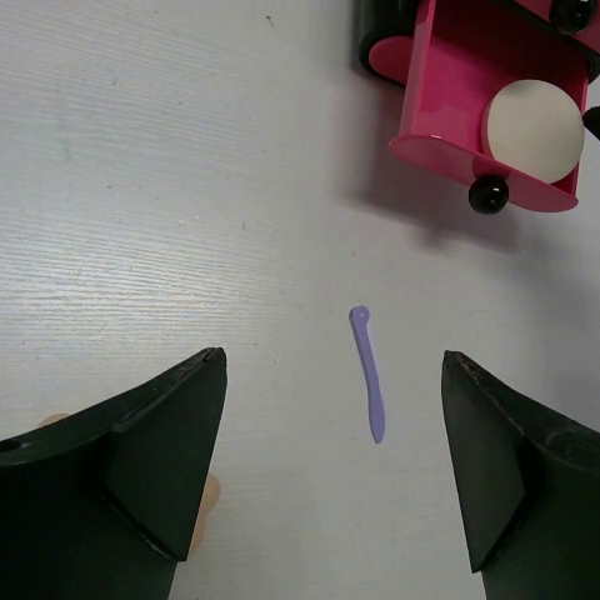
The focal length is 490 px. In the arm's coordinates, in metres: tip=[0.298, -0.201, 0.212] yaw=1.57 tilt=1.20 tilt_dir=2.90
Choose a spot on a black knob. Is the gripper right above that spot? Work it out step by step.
Black knob: pixel (488, 190)
Where the gripper would land: (180, 393)
Error right in the picture ≈ 0.193 m
Error up in the picture ≈ 0.155 m
Picture right, in the arm's axes = (cos(yaw), sin(yaw)) = (cos(1.57), sin(1.57)) = (0.001, 1.000)
Picture up, in the arm's axes = (-sin(yaw), cos(yaw)) = (-1.000, 0.001)
Move = error right × picture right + error up × picture up = 0.193 × (0.001, 1.000) + 0.155 × (-1.000, 0.001) = (-0.155, 0.193) m
Goal = tip + move = (0.298, -0.201) + (-0.155, 0.193) = (0.143, -0.008) m
Distance to move = √((-0.155)² + 0.193²) = 0.248 m
Lined up (within 0.02 m)? 0.248 ≥ 0.02, so no
